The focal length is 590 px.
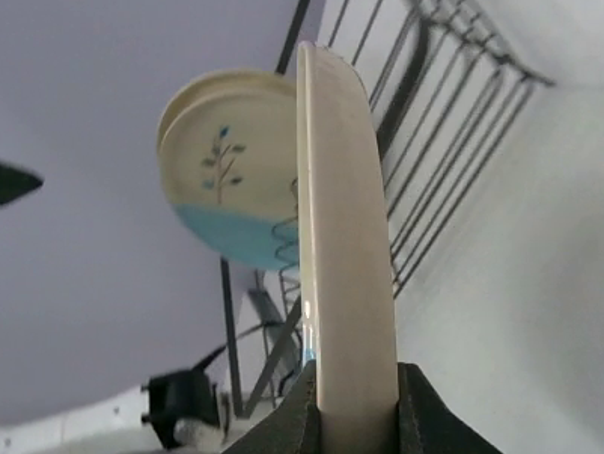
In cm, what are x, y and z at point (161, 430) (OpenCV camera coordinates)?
(-15.6, 22.8, 66.5)

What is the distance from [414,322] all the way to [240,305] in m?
0.544

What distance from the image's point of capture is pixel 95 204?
0.892 m

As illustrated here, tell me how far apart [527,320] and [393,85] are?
0.305 metres

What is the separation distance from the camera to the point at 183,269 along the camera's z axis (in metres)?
0.955

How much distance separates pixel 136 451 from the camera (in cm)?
67.1

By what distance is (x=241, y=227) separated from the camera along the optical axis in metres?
0.629

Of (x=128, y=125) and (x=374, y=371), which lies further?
(x=128, y=125)

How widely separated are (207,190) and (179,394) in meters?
0.239

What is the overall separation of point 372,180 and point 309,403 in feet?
0.151

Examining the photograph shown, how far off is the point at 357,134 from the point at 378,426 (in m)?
0.060

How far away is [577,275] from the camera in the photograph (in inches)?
12.90

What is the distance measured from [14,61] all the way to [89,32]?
3.93 inches

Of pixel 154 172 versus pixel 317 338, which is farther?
pixel 154 172

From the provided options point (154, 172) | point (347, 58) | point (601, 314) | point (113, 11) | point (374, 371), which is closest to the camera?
point (374, 371)

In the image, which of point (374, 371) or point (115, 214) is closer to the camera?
point (374, 371)

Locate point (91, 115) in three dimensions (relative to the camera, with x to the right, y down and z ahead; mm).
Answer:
(-284, -149, 854)

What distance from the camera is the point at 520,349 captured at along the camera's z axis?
1.188ft

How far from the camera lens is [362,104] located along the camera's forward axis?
0.132 m

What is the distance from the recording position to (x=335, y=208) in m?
0.117

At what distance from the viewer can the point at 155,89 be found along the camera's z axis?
33.95 inches

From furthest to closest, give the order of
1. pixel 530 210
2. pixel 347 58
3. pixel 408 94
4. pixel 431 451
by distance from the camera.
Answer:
pixel 347 58, pixel 408 94, pixel 530 210, pixel 431 451

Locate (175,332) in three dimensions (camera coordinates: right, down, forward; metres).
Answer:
(-0.206, 0.174, 0.987)
